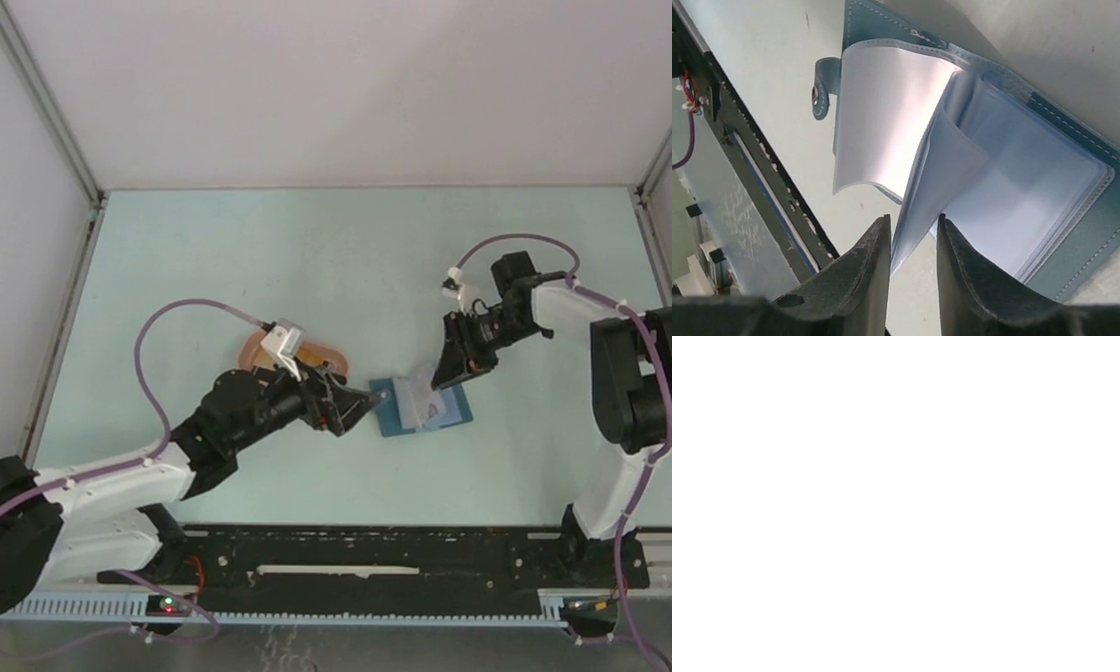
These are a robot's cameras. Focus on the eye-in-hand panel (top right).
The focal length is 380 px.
<question>Where along the depth axis is the spot at (x=1013, y=170), counting from the camera?</question>
<answer>15.0 cm.</answer>
<question>How distant is the spot at (x=1008, y=161) from the spot at (x=1013, y=170)?</question>
<answer>0.4 cm.</answer>
<question>What is the depth value of the spot at (x=843, y=104)?</question>
<answer>16.8 cm.</answer>
